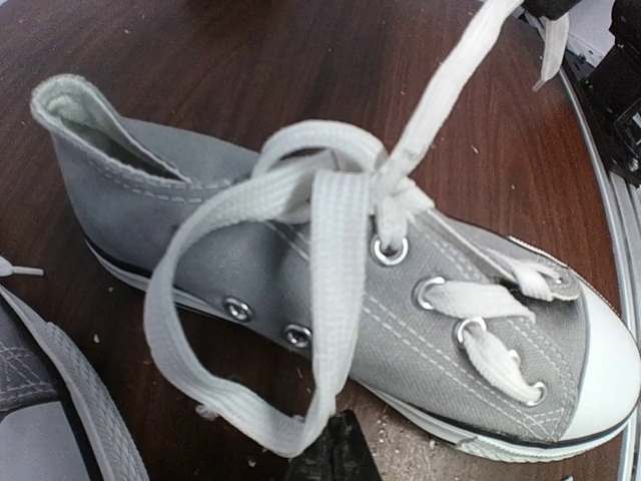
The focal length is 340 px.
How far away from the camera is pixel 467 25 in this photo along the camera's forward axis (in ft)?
0.873

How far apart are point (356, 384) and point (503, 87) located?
246 mm

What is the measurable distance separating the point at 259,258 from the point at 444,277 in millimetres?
45

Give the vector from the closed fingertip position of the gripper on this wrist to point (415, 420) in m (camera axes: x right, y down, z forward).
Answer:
(0.029, 0.007, 0.014)

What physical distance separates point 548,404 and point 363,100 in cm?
17.9

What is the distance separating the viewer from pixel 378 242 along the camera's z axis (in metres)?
0.079

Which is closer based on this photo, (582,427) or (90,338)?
(582,427)

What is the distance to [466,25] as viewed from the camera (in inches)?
10.47

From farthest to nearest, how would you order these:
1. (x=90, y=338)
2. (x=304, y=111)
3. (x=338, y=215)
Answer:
(x=304, y=111), (x=90, y=338), (x=338, y=215)

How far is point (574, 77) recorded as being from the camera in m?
0.259

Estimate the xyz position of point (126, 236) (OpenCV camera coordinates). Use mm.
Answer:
(-57, -4, 83)

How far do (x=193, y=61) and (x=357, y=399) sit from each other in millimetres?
214

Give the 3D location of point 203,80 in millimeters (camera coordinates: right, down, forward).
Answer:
(-76, -102, 176)

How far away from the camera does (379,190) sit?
0.251 ft

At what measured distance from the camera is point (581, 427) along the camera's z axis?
85 millimetres

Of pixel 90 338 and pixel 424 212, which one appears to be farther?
pixel 90 338

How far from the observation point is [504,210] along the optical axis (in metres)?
0.169

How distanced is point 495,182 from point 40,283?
0.796 ft

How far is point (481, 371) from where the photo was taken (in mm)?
78

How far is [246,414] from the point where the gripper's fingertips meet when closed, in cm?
2.6

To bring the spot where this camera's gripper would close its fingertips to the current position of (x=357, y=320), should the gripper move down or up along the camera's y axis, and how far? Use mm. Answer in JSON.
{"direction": "up", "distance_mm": 38}

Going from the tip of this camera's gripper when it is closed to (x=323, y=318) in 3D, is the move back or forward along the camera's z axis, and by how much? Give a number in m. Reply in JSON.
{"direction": "back", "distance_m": 0.023}

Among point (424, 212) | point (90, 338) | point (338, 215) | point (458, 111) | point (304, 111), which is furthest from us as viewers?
point (458, 111)

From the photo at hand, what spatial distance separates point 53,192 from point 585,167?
0.352 m

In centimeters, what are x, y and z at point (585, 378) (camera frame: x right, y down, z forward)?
(8.7, 4.3, 8.6)

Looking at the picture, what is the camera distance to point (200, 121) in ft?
0.532
